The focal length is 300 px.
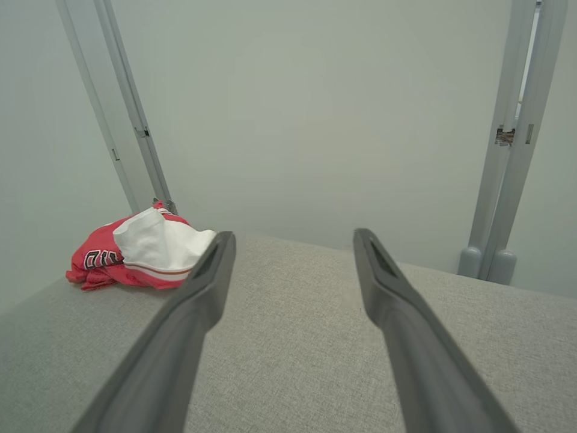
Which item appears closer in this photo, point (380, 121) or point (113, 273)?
point (113, 273)

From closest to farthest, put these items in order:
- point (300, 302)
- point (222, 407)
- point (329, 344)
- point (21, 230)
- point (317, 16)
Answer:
point (222, 407) < point (329, 344) < point (300, 302) < point (317, 16) < point (21, 230)

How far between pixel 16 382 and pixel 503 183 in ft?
2.623

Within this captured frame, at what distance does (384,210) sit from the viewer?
2.301ft

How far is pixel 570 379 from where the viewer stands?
0.795ft

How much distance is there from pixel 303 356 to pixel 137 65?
3.141 ft

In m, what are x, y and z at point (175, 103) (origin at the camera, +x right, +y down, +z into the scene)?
(-0.339, -0.337, 0.872)

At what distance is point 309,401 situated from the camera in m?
0.250

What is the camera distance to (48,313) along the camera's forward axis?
1.314ft

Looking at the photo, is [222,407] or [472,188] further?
[472,188]

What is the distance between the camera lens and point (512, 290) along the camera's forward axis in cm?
37.5

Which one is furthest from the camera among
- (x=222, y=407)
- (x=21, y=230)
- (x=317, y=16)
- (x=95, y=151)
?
(x=95, y=151)

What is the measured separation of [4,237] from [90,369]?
1.974 ft

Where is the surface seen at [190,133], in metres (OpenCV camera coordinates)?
(-0.300, -0.252, 0.894)

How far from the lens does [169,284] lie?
377mm

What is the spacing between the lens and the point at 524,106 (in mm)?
501

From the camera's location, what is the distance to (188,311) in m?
0.073

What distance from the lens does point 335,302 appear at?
0.353 m

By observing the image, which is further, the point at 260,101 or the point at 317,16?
the point at 260,101

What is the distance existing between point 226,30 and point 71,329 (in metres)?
0.687

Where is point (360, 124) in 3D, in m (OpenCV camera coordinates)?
(0.155, -0.200, 0.642)

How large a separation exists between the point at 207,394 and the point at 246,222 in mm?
693
